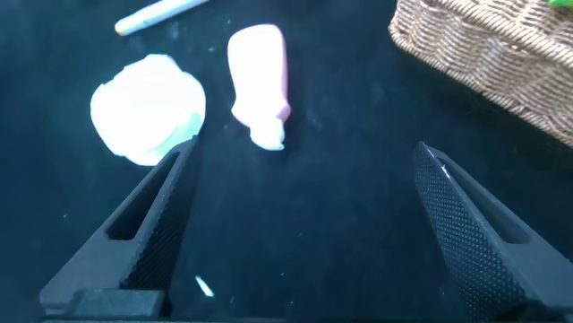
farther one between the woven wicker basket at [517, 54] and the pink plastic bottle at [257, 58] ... The pink plastic bottle
